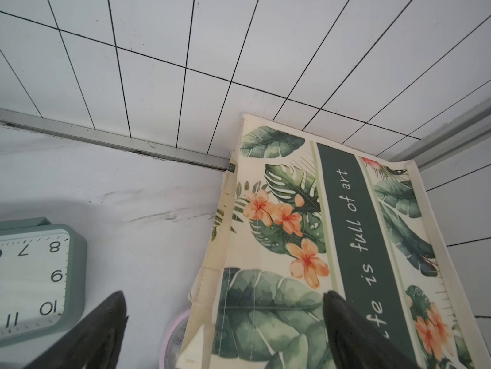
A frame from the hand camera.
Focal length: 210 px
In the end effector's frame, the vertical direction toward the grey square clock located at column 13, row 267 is down.
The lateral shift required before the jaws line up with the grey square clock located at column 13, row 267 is 8.2 in left.
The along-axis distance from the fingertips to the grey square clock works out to 3.2 in.
